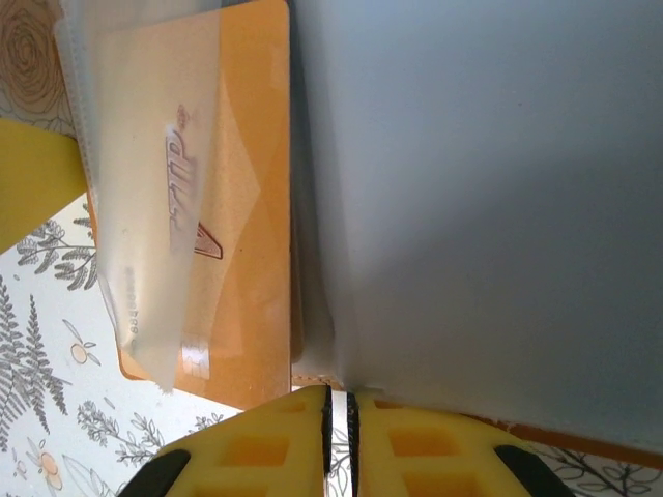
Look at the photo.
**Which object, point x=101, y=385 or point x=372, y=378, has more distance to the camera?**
Point x=101, y=385

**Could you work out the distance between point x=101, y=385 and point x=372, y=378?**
10.8 cm

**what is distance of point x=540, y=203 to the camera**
7.5 cm

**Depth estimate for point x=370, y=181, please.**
8.8 cm

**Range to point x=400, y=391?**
9.5 cm

